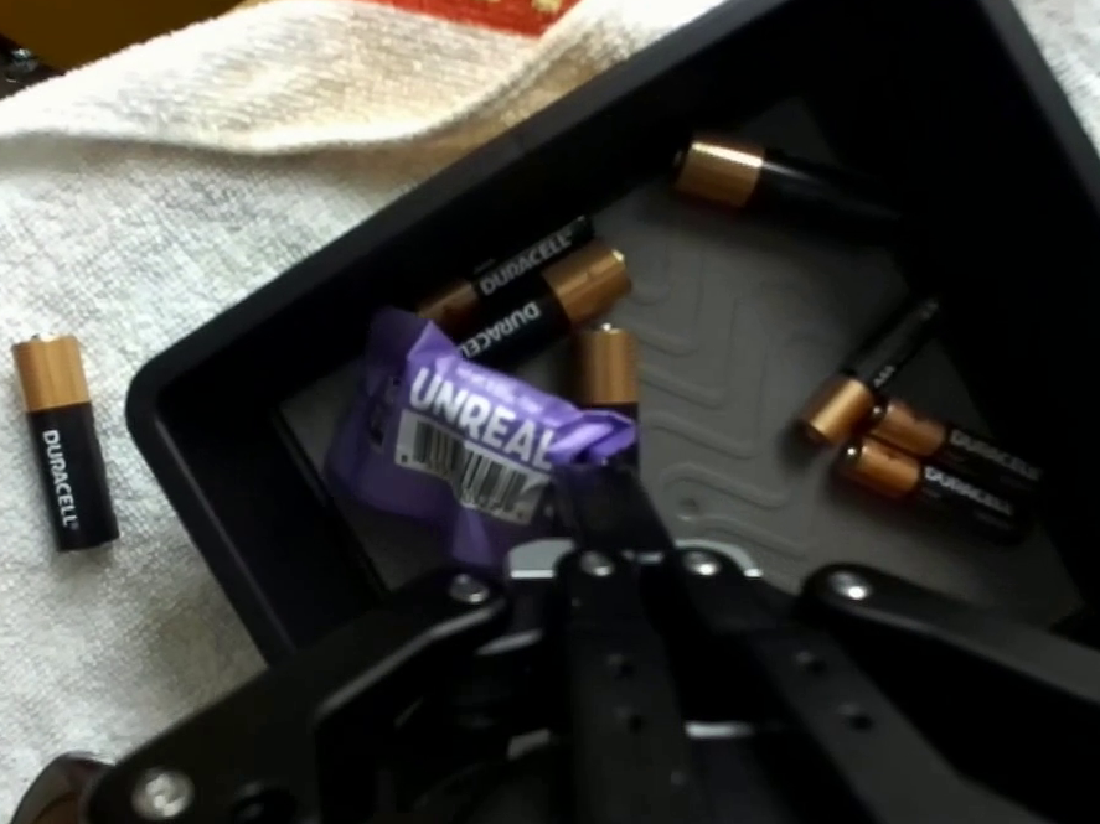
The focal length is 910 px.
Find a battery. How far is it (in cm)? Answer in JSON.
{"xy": [50, 366], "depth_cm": 20.0}
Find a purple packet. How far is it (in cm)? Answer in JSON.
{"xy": [452, 440], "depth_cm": 17.5}
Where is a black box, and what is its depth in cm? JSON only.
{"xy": [882, 40], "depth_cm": 17.3}
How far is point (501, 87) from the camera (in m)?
0.19
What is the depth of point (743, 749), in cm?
9.4
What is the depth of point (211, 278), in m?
0.21
